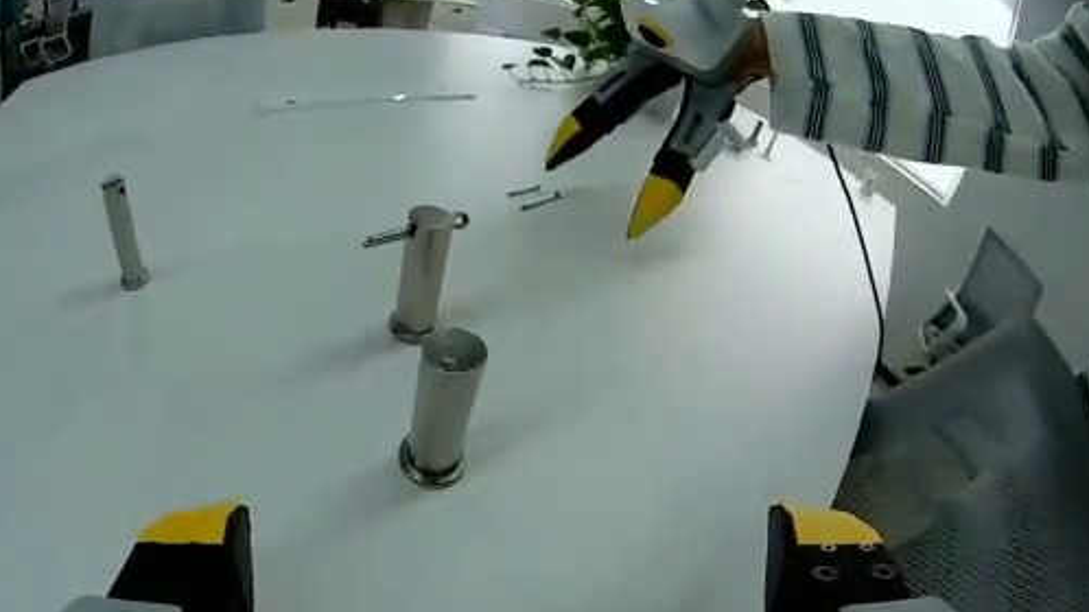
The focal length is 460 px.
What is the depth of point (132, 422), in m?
0.144
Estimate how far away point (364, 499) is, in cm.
15.5
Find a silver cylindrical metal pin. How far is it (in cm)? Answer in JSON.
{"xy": [453, 355], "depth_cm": 13.4}
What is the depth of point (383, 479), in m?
0.164
